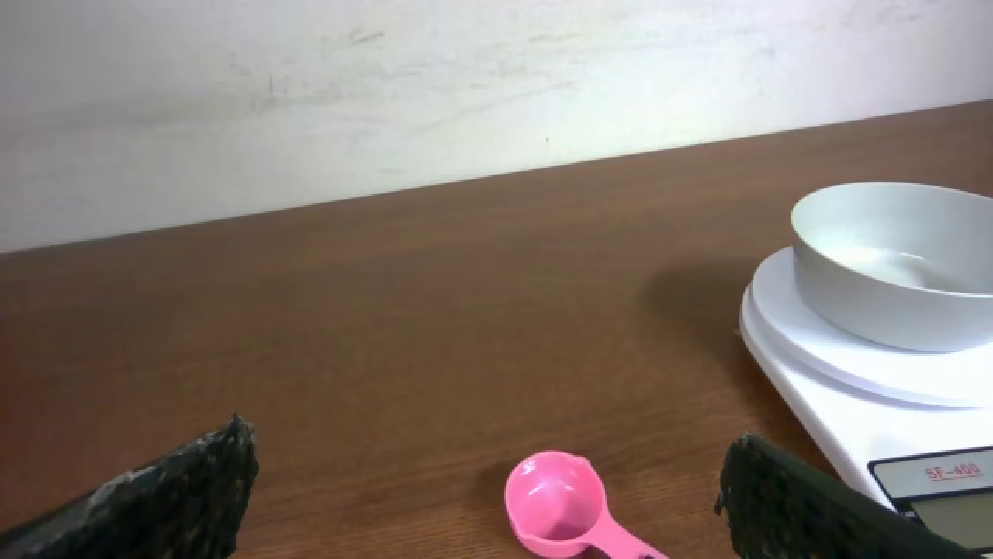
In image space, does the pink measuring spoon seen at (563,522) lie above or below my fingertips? below
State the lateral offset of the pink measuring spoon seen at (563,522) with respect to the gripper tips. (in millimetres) right: 33 mm
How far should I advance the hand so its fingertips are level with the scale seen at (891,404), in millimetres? 126 mm
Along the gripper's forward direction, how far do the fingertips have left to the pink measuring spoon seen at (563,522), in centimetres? 9.5 cm
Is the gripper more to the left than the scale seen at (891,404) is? yes
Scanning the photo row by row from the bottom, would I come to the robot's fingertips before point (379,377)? yes
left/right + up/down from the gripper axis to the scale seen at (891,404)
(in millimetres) right: 198 mm / down: 93 mm
